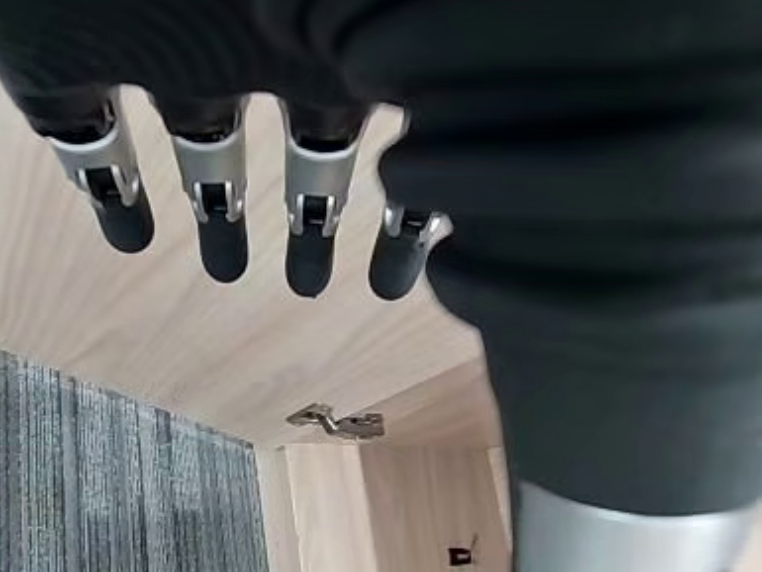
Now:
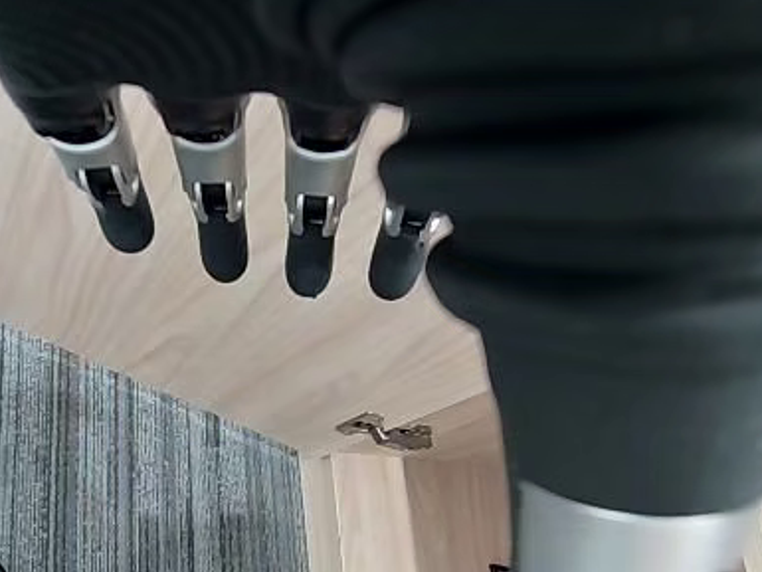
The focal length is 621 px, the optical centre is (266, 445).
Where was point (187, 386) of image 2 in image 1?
[131, 382]
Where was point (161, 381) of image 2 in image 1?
[104, 377]
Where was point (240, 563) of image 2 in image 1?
[196, 559]
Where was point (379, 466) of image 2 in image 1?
[335, 456]
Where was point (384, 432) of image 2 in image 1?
[335, 422]
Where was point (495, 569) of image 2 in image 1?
[454, 552]
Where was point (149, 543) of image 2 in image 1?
[99, 544]
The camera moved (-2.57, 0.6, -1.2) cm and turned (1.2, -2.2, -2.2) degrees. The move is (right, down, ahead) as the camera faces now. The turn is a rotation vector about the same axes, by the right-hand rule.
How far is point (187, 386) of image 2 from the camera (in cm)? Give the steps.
Match in image 1: (131, 382)
Lens distortion: small
Without the rotation = (131, 382) rotated by (-1.2, 2.2, 2.2) degrees = (158, 391)
Parallax in x = 158 − 187 = -29 px
Pixels from centre = 158 − 266 = -108 px
Depth = (focal length × move right − pixels from centre × move ahead) ÷ parallax = (621 × (-2.57) − (-108) × (-1.2)) ÷ (-29) = (-1595.97 − 129.6) ÷ (-29) = -1725.57 ÷ (-29) = 59.5 cm
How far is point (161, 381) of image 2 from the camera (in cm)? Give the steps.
Match in image 1: (104, 377)
Lens distortion: small
Without the rotation = (104, 377) rotated by (-1.2, 2.2, 2.2) degrees = (132, 385)
Parallax in x = 132 − 161 = -29 px
Pixels from centre = 132 − 266 = -134 px
Depth = (focal length × move right − pixels from centre × move ahead) ÷ parallax = (621 × (-2.57) − (-134) × (-1.2)) ÷ (-29) = (-1595.97 − 160.8) ÷ (-29) = -1756.77 ÷ (-29) = 60.6 cm
